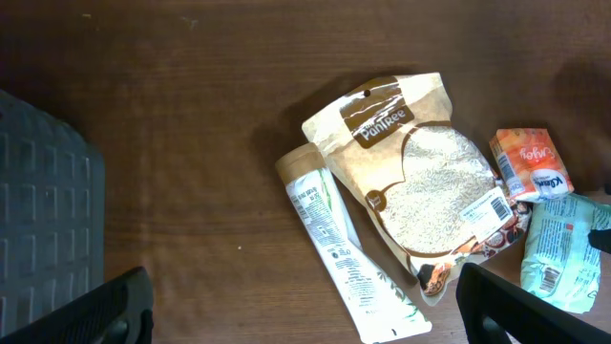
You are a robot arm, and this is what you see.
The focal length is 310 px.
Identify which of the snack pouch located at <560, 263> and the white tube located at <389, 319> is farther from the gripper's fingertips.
The snack pouch
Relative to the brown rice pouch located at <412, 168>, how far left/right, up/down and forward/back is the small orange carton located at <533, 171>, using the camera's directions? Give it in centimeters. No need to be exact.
Right: 11 centimeters, then down: 0 centimeters, then back: 2 centimeters
